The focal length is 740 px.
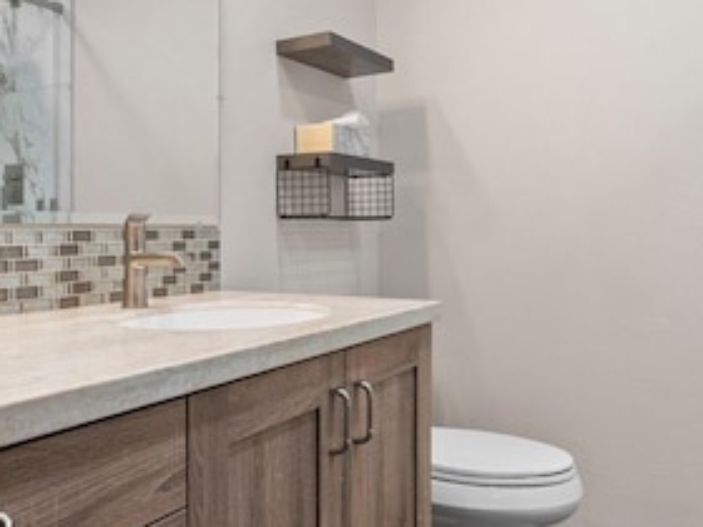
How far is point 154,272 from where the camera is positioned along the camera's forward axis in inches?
67.1

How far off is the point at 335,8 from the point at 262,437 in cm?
169

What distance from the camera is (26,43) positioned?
1.36m

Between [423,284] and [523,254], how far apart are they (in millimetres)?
360

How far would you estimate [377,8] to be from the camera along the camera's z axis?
2.60 m

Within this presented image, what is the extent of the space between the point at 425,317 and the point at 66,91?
0.85 meters

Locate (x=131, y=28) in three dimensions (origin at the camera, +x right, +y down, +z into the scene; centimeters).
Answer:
(-48, -52, 161)

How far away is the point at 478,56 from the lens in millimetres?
2418

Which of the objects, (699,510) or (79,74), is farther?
(699,510)

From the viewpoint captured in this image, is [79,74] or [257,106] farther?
[257,106]

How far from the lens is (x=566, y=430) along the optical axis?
7.56 feet

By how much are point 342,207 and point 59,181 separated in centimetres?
104

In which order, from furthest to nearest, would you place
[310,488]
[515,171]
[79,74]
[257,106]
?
[515,171]
[257,106]
[79,74]
[310,488]

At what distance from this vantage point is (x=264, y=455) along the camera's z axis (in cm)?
105

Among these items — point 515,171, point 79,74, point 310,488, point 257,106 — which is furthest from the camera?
point 515,171

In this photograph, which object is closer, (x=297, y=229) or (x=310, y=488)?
(x=310, y=488)

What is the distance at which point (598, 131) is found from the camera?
7.34ft

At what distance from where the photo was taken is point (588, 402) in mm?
2269

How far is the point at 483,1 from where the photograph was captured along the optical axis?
7.89ft

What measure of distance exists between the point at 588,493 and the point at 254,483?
1.56 metres

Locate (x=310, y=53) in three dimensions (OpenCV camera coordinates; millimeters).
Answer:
(-121, -608, 2125)

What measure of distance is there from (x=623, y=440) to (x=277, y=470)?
58.6 inches

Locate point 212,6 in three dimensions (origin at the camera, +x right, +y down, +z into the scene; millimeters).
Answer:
(-346, -640, 1818)
